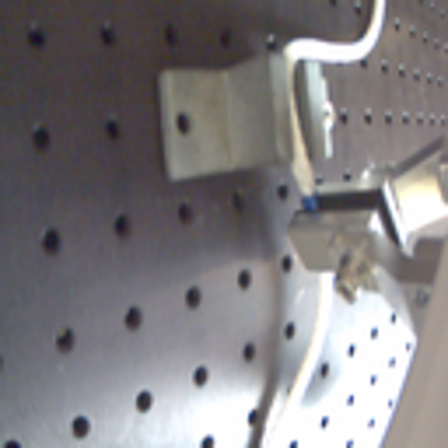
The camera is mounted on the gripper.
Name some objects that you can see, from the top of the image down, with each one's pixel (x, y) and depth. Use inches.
1. white cable: [320, 50]; 6.4 in
2. silver metal block: [211, 120]; 5.3 in

